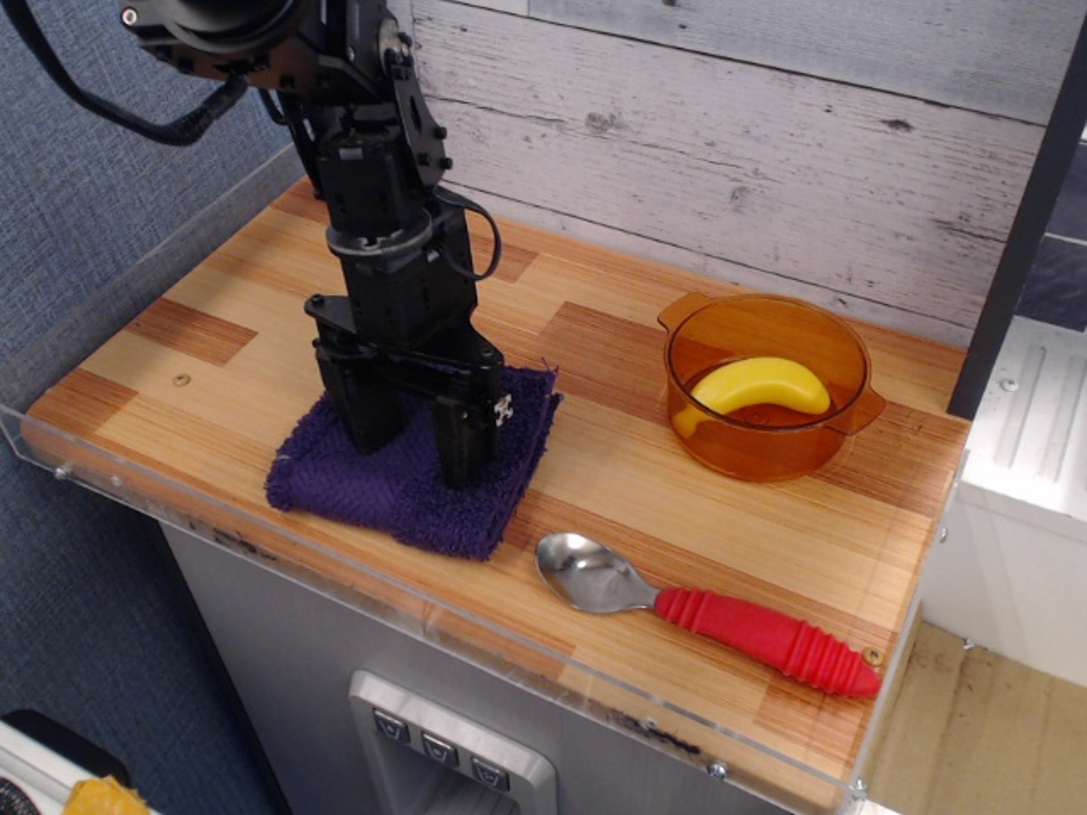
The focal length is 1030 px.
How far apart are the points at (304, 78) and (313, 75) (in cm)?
0.4
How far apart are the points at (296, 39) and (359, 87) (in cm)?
4.1
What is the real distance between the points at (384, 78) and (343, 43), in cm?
2.9
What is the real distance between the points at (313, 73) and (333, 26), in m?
0.015
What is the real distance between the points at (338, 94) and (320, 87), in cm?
0.8
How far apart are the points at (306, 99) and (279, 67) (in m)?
0.031
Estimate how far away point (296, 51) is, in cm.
29.9
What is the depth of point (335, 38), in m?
0.314
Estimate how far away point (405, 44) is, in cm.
34.7
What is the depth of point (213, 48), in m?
0.295
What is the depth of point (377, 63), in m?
0.334
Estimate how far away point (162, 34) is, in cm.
28.9
